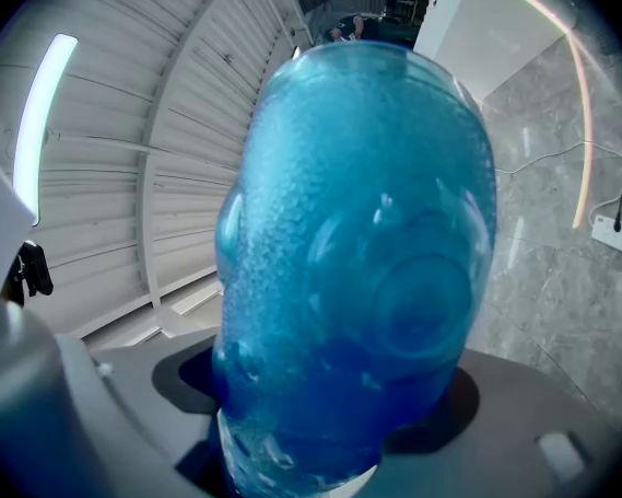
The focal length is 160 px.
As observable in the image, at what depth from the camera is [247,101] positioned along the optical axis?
213.0 centimetres

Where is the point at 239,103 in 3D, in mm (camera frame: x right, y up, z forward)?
(-1123, 2314, 2021)

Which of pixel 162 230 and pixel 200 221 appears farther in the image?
pixel 200 221

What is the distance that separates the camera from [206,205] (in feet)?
7.097

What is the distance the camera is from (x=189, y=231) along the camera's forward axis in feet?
6.543

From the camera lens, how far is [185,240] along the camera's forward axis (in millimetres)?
1948

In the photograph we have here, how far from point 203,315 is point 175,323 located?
409mm

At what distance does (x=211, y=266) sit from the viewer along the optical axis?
232.5cm

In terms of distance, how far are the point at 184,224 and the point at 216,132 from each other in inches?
54.05

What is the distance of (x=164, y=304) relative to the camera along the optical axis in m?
1.520

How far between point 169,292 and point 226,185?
5.901 feet

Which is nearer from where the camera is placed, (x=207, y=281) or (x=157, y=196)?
(x=157, y=196)

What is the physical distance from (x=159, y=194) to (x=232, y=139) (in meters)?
1.421

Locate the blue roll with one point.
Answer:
(358, 273)

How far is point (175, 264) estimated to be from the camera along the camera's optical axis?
6.058 ft

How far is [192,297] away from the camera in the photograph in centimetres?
184.5

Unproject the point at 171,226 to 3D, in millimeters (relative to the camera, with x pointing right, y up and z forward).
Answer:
(-1744, 289, 1704)

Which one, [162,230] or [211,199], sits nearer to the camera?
[162,230]
